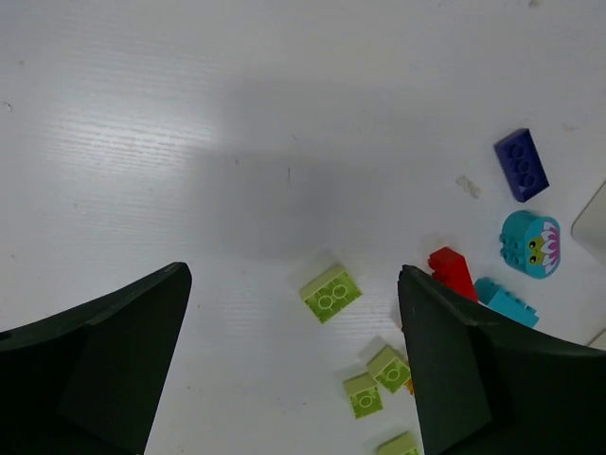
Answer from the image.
Rotate the picture 90 degrees clockwise: which edge, top or bottom, is the purple brick at (521, 164) now closer to? Answer: bottom
Which direction, left or right, would the purple brick at (521, 164) travel in this view if relocated farther from the gripper on the same side? Answer: right
